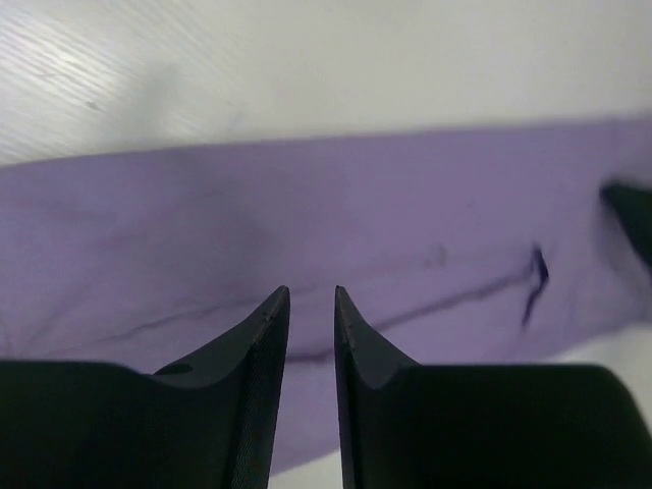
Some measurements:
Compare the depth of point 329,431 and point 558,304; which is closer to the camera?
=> point 329,431
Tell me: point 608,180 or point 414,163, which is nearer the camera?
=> point 414,163
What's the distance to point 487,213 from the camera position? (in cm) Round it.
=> 31
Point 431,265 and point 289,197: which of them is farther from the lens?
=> point 431,265
